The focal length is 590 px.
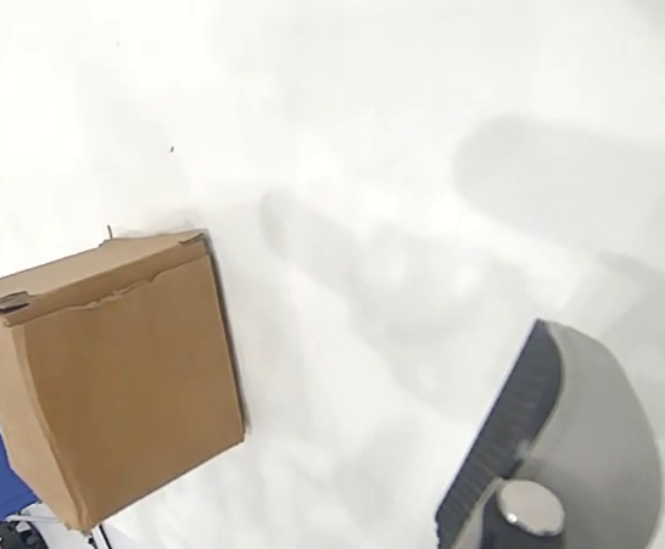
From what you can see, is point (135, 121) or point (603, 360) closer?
point (603, 360)

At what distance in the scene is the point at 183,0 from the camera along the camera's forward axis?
0.191m

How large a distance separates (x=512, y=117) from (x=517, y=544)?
0.090 metres

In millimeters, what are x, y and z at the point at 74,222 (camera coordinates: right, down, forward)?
(-130, -28, 293)

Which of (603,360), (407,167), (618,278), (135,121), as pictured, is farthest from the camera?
(135,121)

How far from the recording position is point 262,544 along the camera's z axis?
254mm

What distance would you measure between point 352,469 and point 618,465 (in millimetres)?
125

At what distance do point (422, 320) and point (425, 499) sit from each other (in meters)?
0.058

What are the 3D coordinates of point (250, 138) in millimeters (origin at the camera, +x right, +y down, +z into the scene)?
(-24, -42, 188)

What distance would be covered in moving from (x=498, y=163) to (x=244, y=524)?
196mm

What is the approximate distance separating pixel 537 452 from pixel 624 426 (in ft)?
0.039

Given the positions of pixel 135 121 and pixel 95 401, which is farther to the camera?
pixel 135 121

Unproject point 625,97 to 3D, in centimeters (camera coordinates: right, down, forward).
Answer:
(5.1, -3.1, 12.2)

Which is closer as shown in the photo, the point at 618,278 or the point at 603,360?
the point at 603,360

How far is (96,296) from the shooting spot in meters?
0.181

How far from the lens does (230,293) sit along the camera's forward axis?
21.7 cm

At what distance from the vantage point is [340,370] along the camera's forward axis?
0.190 metres

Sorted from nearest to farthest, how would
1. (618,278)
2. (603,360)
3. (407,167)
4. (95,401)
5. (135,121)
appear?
(603,360), (618,278), (407,167), (95,401), (135,121)

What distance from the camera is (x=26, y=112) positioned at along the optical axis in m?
0.299

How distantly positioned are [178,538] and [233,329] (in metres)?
0.167

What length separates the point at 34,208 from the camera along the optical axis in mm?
329

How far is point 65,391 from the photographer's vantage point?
17.6cm

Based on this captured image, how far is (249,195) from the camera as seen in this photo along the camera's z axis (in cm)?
19.6
